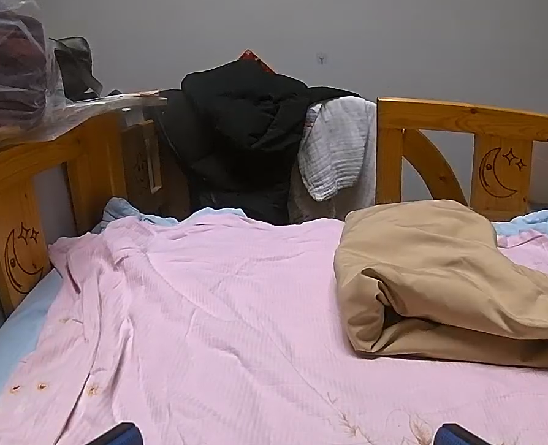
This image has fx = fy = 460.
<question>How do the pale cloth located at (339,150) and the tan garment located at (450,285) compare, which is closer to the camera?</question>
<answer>The tan garment is closest.</answer>
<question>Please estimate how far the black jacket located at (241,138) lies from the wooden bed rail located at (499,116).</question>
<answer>Around 54.8 cm.</answer>
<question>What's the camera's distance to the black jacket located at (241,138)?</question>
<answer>The black jacket located at (241,138) sits about 102.1 cm away.</answer>
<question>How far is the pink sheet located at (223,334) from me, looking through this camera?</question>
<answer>Around 46.5 cm.</answer>
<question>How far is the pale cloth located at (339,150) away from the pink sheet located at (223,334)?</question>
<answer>Approximately 81.0 cm.</answer>
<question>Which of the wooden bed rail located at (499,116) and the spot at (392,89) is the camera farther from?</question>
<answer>I'd go with the spot at (392,89).</answer>
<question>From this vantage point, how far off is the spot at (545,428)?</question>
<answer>That's 32.2 cm.</answer>
